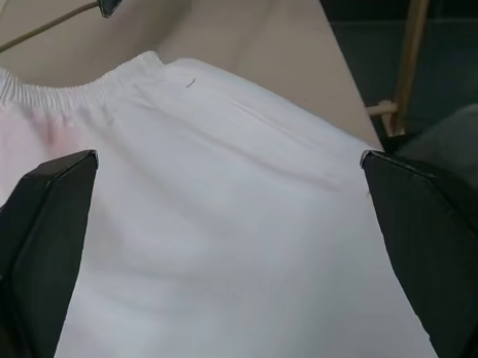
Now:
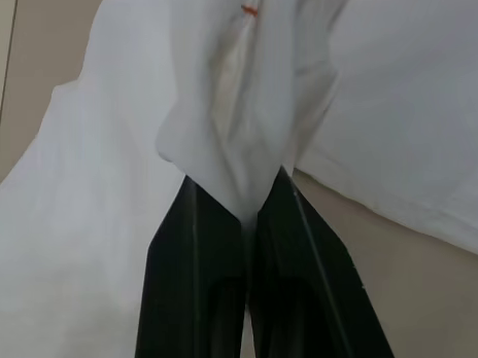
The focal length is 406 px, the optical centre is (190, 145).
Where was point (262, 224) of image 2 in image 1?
on the gripper
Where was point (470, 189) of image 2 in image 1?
out of view
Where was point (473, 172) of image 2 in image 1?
out of view
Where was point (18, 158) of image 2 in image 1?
out of view
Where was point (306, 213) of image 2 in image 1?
on the gripper
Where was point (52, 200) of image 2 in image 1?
out of view
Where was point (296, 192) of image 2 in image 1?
on the gripper
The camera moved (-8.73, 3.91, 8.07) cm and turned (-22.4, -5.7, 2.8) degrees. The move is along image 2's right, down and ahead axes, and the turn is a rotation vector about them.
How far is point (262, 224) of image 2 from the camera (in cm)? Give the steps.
In image 1: it moves with the camera, so can't triangulate
Depth ~ 6.3 cm
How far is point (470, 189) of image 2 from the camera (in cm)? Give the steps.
In image 1: out of view, so can't triangulate
Depth ~ 14.1 cm
